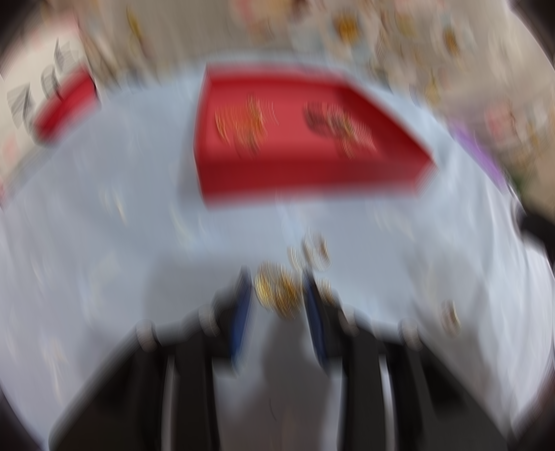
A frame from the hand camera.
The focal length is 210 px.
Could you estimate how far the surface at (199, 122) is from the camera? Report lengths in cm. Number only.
16.3
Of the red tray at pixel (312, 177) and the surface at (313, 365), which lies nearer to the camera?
surface at (313, 365)
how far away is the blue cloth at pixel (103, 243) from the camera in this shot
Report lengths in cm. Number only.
13.0
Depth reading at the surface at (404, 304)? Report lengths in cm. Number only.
13.3
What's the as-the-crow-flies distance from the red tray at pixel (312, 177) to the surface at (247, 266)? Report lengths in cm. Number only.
8.7
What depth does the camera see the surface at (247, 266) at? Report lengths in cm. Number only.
13.9
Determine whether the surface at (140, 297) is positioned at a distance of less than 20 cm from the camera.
Yes.
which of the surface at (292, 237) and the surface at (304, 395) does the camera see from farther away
surface at (292, 237)
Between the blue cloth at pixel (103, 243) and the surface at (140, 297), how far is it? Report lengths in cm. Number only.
6.2
